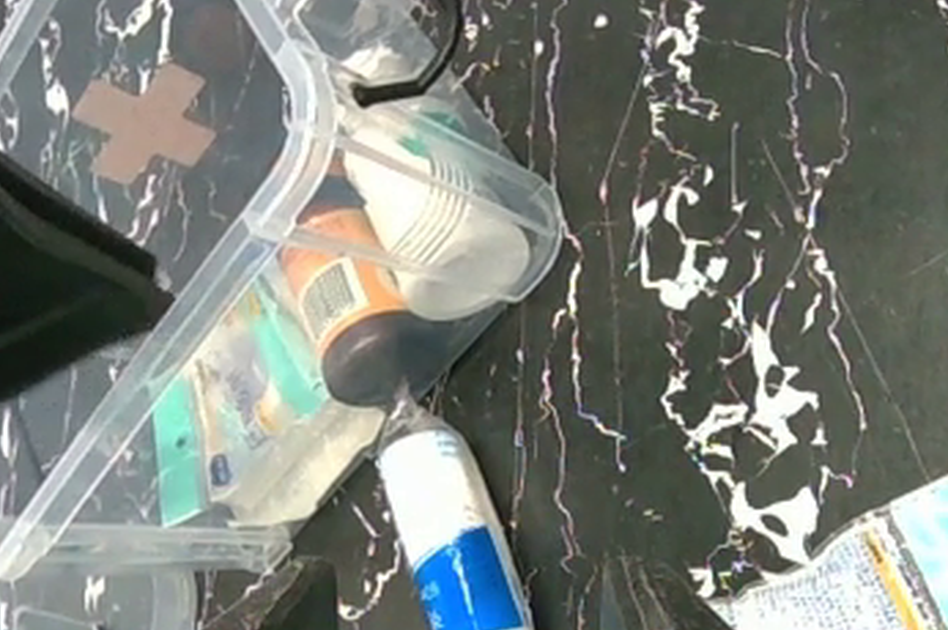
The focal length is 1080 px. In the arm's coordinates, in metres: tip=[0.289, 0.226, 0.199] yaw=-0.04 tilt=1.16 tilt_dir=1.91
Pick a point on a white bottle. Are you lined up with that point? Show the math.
White bottle: pixel (447, 521)
Where the gripper would land if lowered straight down: (910, 588)
Gap right in the image ≈ -0.144 m
Gap up in the image ≈ 0.023 m
Image right, in the arm's axes = (cos(yaw), sin(yaw)) = (cos(-0.04), sin(-0.04)) = (0.999, -0.040)
Image up, in the arm's axes = (-sin(yaw), cos(yaw)) = (0.040, 0.999)
Move = gap right × image right + gap up × image up = -0.144 × (0.999, -0.040) + 0.023 × (0.040, 0.999) = (-0.143, 0.029) m
Target = tip + move = (0.289, 0.226) + (-0.143, 0.029) = (0.146, 0.255) m
Length of the move = √((-0.143)² + 0.029²) = 0.146 m
Lined up (within 0.02 m)? 0.146 ≥ 0.02, so no
